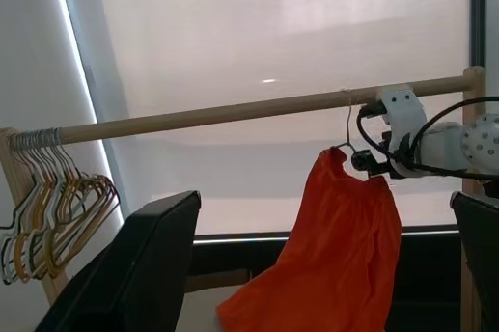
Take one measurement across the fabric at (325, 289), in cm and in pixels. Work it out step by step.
True span ≈ 18.9 cm
Edge pixels: (279, 258), (382, 327)
Span in the image = √((382 − 279)² + (327 − 258)²) = 124 px
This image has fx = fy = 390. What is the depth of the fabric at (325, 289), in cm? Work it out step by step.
Distance = focal length × true span ÷ span in the image = 390 × 18.9 ÷ 124 = 59.4 cm
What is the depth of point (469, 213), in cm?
10.1
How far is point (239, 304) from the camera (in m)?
0.612
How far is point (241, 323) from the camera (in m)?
0.589
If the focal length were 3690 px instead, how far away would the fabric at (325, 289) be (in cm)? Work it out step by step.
Distance = focal length × true span ÷ span in the image = 3690 × 18.9 ÷ 124 = 562.4 cm
